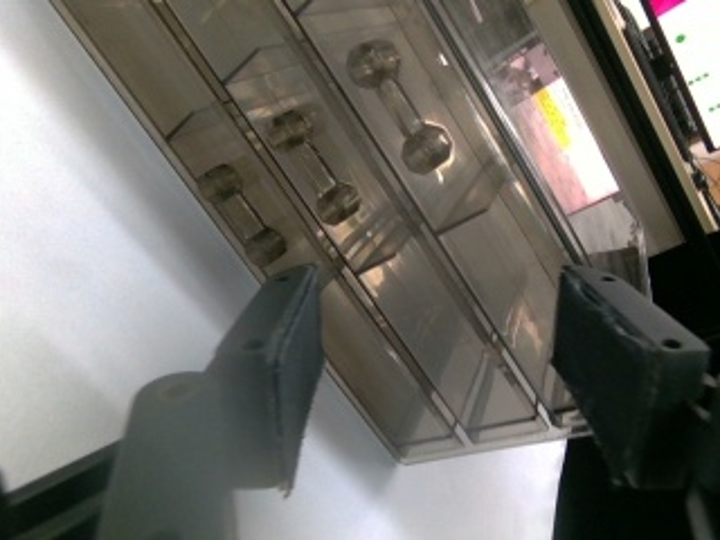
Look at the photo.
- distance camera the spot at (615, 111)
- 47.6 in.
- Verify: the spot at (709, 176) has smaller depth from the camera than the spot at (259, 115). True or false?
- False.
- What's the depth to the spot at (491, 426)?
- 6.7 in.
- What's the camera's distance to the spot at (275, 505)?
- 6.2 in.
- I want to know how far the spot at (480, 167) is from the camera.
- 5.0 in.
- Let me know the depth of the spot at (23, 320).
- 5.1 in.
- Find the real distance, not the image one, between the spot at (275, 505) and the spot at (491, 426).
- 3.0 in.
